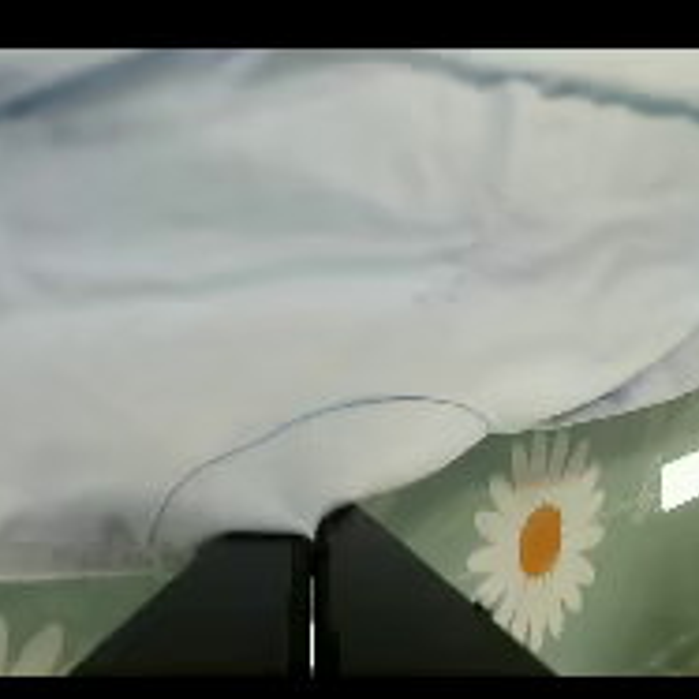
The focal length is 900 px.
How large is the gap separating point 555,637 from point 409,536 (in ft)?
0.48

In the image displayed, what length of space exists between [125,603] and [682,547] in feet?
1.33

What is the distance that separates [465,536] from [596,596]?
0.13 m

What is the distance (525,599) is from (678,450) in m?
0.16

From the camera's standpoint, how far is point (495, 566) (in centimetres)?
46.4

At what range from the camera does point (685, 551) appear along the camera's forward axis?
0.60 m

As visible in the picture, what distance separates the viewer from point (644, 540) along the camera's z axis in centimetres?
55.9

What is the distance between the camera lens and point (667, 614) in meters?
0.59

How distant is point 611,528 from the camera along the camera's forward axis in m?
0.53

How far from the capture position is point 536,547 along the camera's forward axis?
0.49 meters

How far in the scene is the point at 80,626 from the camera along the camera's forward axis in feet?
1.02

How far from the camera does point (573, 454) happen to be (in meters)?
0.50

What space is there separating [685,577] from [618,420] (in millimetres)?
151

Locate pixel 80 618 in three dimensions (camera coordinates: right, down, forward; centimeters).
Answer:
(-9.5, 9.5, 31.2)

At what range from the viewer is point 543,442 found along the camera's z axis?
0.48 meters

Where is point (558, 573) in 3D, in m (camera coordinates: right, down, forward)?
(0.117, 0.126, 0.502)

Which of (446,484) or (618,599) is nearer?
(446,484)

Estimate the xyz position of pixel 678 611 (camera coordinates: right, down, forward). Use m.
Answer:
(0.219, 0.174, 0.599)

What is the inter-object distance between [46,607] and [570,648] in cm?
32.7

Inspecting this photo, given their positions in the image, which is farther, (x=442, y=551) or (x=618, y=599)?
(x=618, y=599)
